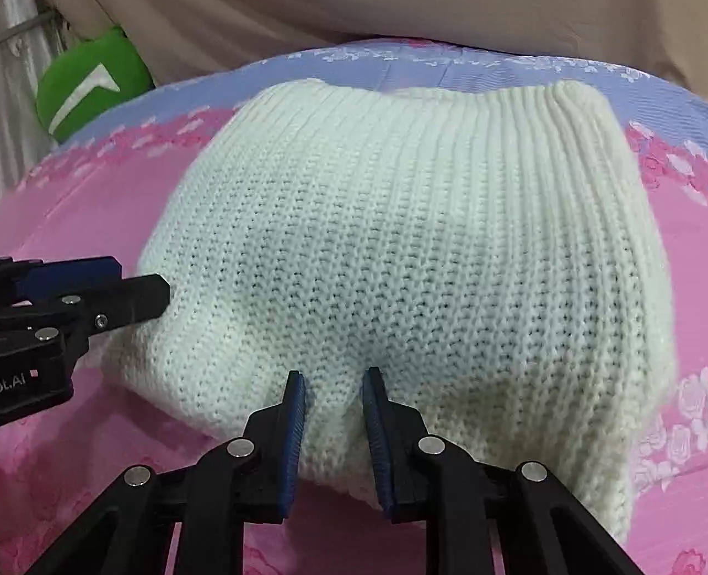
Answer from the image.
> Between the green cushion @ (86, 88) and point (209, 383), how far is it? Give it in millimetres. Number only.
924
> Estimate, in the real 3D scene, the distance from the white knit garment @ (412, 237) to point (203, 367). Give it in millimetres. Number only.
89
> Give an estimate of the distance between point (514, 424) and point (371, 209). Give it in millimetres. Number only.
88
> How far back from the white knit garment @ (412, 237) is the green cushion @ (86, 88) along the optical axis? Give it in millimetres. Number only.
419
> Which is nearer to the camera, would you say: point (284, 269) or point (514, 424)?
point (514, 424)
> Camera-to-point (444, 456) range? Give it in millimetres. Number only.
68
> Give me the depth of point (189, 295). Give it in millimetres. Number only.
125
